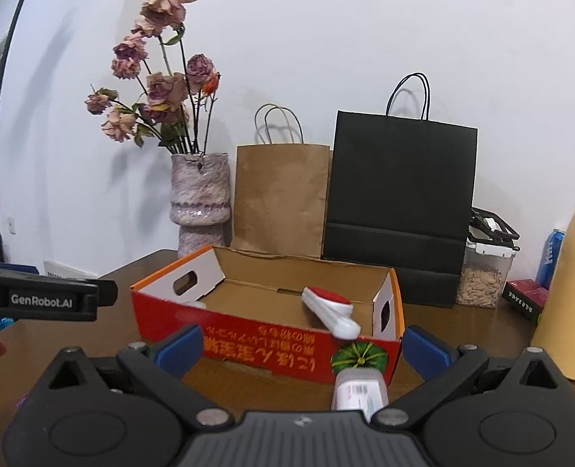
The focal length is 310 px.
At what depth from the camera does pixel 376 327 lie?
40.1 centimetres

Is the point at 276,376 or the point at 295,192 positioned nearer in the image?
the point at 276,376

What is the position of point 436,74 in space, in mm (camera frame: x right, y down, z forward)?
(298, -333, 513)

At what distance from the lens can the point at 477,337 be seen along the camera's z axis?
1.260 feet

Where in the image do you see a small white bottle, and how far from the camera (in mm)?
(358, 389), 208 mm

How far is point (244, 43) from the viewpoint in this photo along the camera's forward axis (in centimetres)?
61.0

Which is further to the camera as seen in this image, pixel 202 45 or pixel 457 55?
pixel 202 45

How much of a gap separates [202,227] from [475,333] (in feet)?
1.78

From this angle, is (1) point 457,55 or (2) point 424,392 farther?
(1) point 457,55

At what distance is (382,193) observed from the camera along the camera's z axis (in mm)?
497

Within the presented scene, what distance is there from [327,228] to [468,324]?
29.5 centimetres

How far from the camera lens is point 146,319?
34.7cm

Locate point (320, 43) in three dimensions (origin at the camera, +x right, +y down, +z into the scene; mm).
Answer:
(65, -412, 565)

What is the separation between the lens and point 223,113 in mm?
661

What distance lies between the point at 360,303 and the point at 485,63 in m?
0.56

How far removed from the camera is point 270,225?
60.4cm

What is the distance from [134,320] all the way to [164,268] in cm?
9.3

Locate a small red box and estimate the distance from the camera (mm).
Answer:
(524, 299), 446 mm

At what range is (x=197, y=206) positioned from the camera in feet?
1.94
